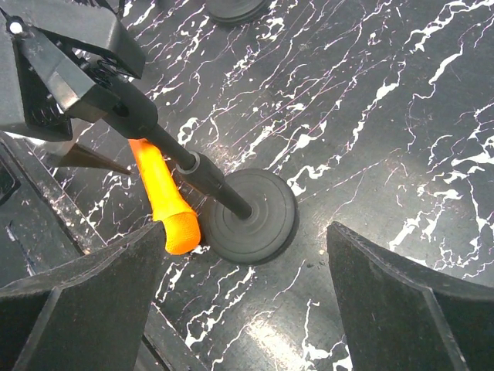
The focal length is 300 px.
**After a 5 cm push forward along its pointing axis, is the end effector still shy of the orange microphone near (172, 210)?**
yes

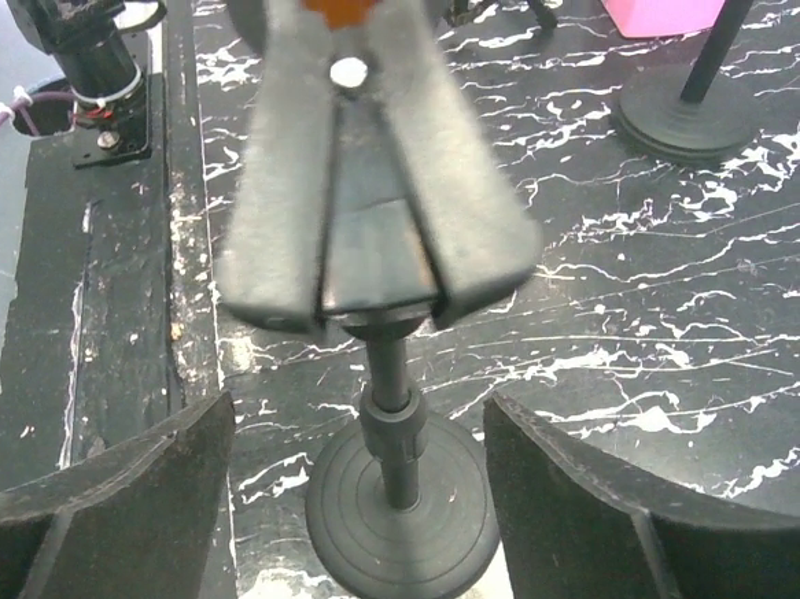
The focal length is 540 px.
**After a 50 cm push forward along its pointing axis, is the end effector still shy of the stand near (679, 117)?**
no

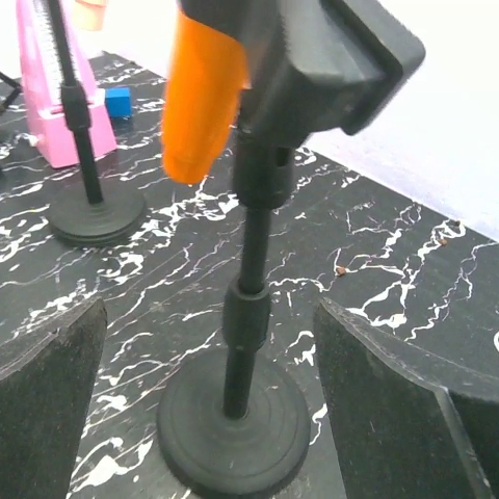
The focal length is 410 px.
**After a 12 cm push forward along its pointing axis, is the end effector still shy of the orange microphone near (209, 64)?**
no

